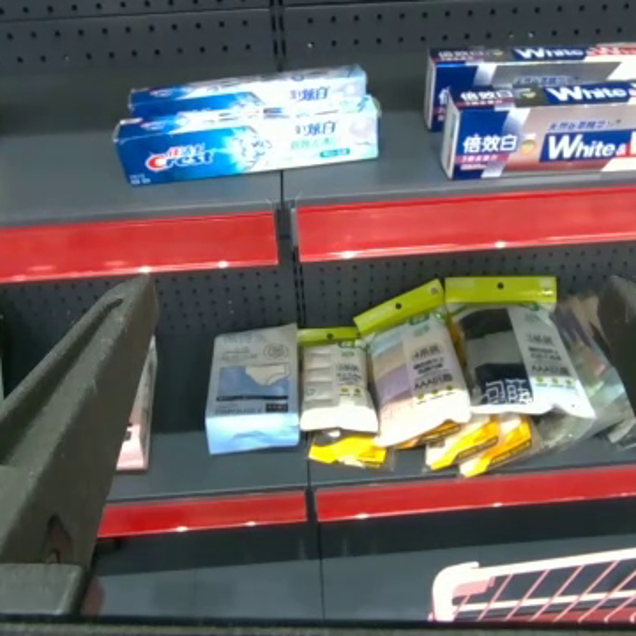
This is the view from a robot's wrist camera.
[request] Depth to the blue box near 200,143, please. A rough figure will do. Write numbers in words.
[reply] forty-four centimetres
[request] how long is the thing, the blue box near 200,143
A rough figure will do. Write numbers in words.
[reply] nineteen centimetres
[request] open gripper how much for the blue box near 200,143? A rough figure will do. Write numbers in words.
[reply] five centimetres
